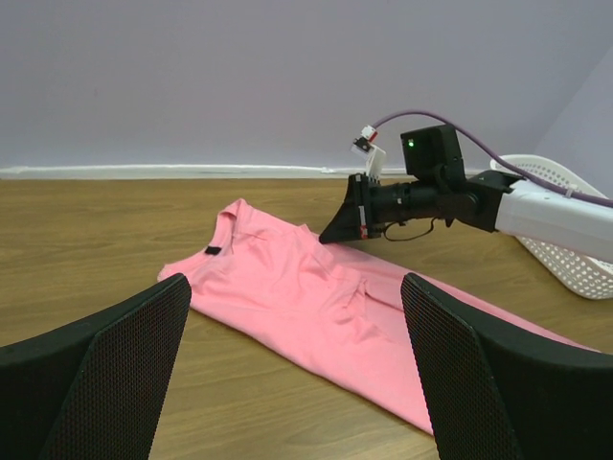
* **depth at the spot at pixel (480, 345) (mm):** 82
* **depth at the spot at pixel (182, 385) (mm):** 412
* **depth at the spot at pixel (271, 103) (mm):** 659
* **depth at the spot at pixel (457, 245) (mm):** 696
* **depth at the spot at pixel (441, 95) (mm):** 752
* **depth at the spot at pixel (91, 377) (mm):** 83
